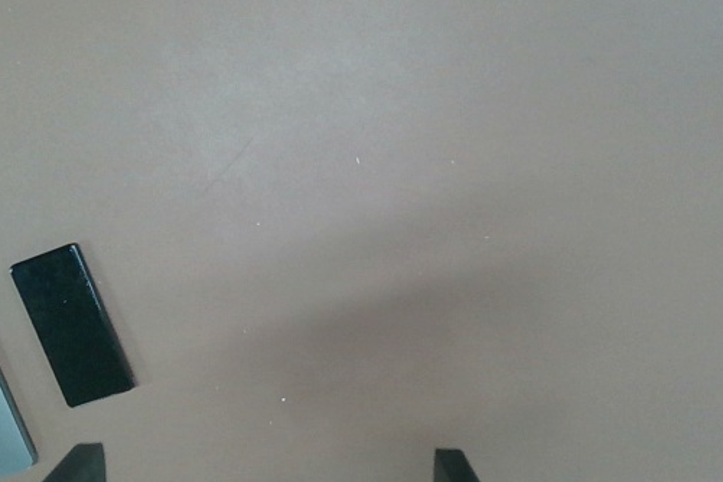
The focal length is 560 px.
Operator: What does the phone at pixel [75, 334] measure across? Report lengths in mm. Use a full sentence.
Robot: The phone at pixel [75, 334] is roughly 75 millimetres across.
Operator: Along its longest axis, how long is the phone at pixel [75, 334]? Report lengths in mm. Use a full sentence.
Robot: The estimated length of the phone at pixel [75, 334] is 158 millimetres.
Operator: Looking at this photo, what's the depth of the phone at pixel [75, 334]? Report lengths in mm. Use a full sentence.
Robot: The image puts the phone at pixel [75, 334] at a depth of 562 millimetres.
